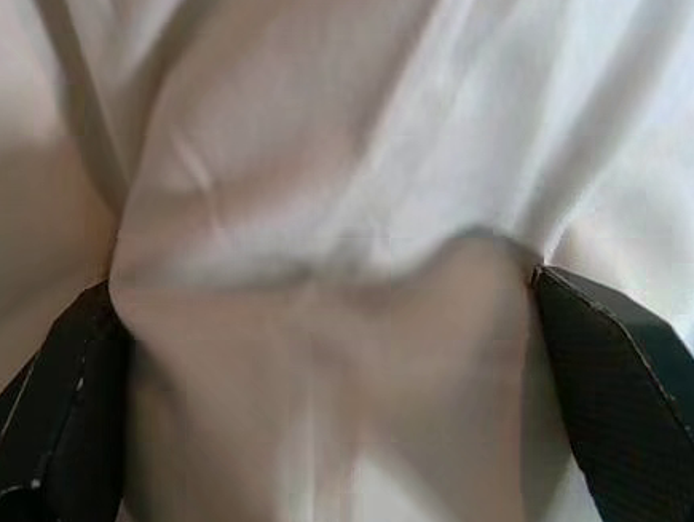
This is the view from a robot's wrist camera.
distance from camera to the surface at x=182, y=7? About 7.8 centimetres.
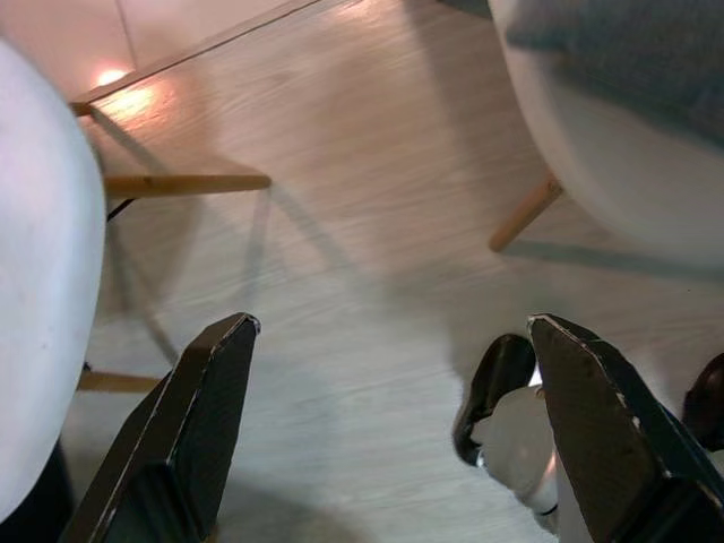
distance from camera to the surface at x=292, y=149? About 65.8 centimetres.
